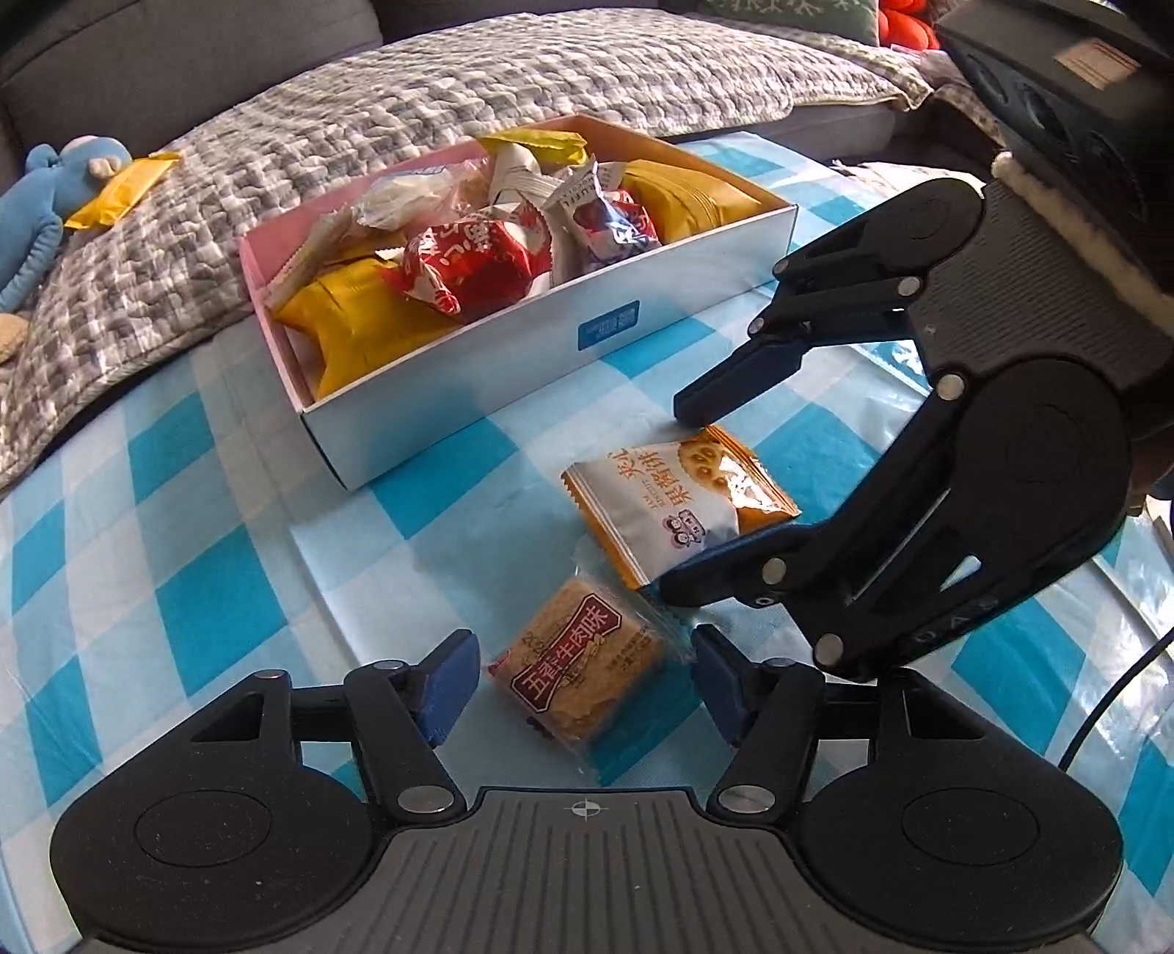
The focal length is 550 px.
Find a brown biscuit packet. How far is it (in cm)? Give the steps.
Pixel: (579, 672)
Opposite edges: (533, 712), (628, 604)
Size in pixels = sqrt((628 - 533)^2 + (712 - 604)^2) = 144 px
Real size ≈ 4.1 cm
Depth = focal length * real size / size in pixels = 550 * 4.1 / 144 = 15.7 cm
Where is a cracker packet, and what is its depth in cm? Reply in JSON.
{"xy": [682, 500], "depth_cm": 17.5}
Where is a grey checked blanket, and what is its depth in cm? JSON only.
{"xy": [439, 96], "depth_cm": 31.3}
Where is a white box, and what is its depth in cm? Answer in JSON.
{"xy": [551, 352], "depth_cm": 21.3}
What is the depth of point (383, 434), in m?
0.191
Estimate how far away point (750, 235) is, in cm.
23.3
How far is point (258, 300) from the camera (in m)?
0.204
